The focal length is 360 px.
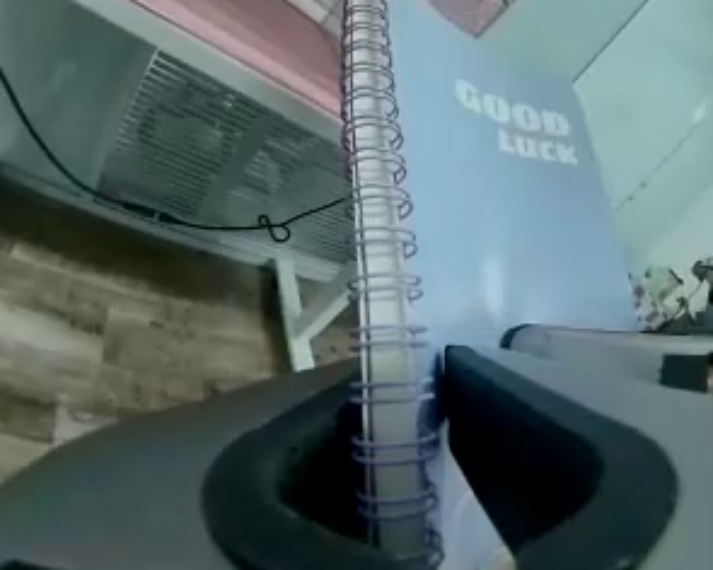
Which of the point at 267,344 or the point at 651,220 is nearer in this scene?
the point at 267,344

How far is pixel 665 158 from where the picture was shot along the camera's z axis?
4.793ft

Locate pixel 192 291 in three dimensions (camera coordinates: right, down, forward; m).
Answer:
(-0.461, 0.033, 1.043)

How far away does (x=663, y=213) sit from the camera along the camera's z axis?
195.2 centimetres

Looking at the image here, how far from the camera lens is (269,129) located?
0.898m

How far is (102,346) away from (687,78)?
2291 millimetres

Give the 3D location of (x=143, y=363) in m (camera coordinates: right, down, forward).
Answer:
(-0.487, 0.201, 0.846)

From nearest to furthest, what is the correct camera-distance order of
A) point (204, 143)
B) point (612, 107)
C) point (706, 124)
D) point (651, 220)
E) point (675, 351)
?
1. point (675, 351)
2. point (204, 143)
3. point (612, 107)
4. point (706, 124)
5. point (651, 220)

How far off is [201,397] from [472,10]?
95.1cm

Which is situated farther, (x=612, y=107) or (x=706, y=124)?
(x=706, y=124)

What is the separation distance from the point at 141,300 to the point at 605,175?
6.056ft

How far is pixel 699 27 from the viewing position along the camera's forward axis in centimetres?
82.4

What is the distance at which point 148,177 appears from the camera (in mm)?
928

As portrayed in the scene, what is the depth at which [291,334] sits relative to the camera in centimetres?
110.2

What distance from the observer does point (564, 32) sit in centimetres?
78.2

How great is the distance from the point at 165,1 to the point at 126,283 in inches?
34.69

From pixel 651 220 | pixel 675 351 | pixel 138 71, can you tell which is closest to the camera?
pixel 675 351

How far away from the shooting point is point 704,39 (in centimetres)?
87.4

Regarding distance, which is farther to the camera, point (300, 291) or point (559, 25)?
point (300, 291)

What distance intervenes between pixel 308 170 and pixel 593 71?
1022 millimetres

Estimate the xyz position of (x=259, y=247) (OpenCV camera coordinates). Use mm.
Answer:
(-326, -117, 1246)

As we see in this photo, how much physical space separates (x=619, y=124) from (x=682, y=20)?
510 millimetres

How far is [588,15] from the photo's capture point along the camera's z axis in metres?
0.743
